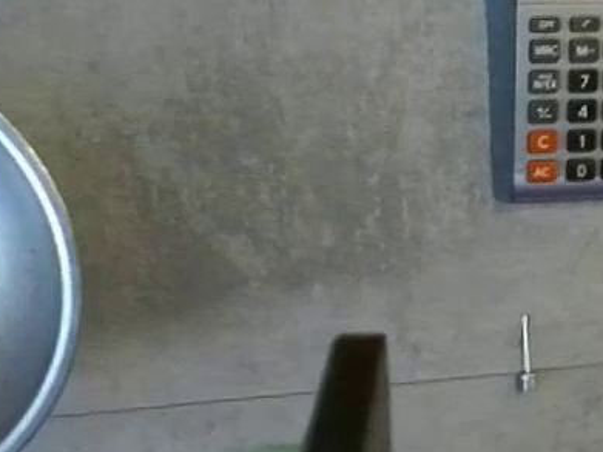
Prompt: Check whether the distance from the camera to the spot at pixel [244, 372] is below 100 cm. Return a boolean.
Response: True

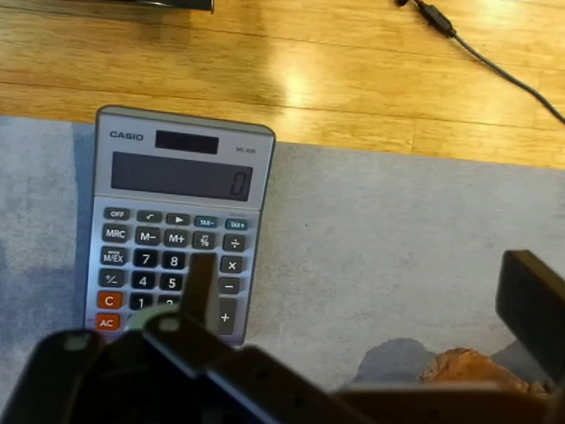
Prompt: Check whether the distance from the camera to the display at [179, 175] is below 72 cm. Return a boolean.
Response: True

